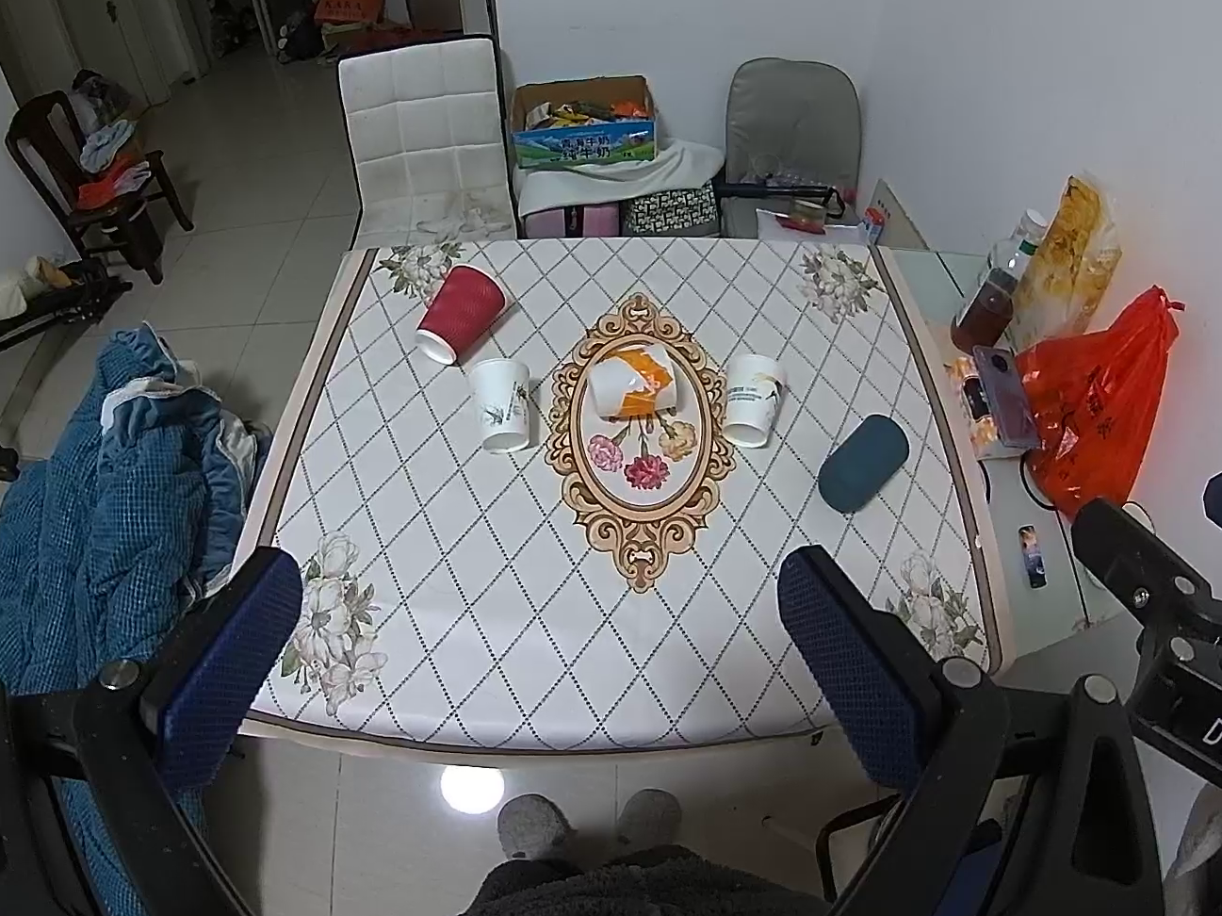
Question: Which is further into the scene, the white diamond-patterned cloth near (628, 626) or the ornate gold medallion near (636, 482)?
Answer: the ornate gold medallion

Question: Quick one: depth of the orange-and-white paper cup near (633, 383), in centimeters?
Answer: 67.8 centimeters

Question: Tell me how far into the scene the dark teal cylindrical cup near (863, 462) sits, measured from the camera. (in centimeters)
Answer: 59.5 centimeters

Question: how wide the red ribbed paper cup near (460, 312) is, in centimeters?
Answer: 8.9 centimeters

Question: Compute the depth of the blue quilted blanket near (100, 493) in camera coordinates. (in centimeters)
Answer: 85.6 centimeters

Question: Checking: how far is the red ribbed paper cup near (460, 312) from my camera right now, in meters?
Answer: 0.752 meters

